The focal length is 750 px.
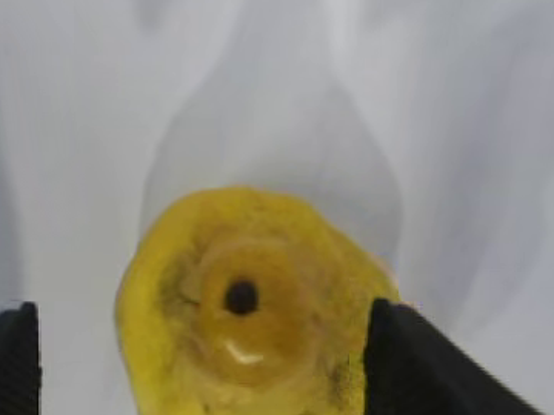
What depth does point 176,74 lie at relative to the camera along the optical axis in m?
0.22

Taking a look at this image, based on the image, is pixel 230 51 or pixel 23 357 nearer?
pixel 23 357

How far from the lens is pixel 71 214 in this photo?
0.722ft

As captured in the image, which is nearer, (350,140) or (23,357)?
(23,357)

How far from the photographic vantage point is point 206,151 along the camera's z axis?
0.22m

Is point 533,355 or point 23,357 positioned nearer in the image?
point 23,357

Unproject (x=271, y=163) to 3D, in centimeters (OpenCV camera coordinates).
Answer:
(-0.2, -1.3, 22.1)

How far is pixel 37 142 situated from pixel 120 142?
2.5 centimetres

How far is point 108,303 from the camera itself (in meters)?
0.22

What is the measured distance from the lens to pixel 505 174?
22.2 centimetres

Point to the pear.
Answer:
(251, 337)

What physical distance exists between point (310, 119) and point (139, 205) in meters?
0.06

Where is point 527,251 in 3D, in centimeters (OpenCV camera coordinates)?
(7.0, 1.2, 22.3)

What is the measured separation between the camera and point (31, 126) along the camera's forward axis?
0.719 ft

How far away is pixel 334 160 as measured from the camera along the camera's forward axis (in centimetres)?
22.1

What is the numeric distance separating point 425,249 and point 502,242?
0.84 inches

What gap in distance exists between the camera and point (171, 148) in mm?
220
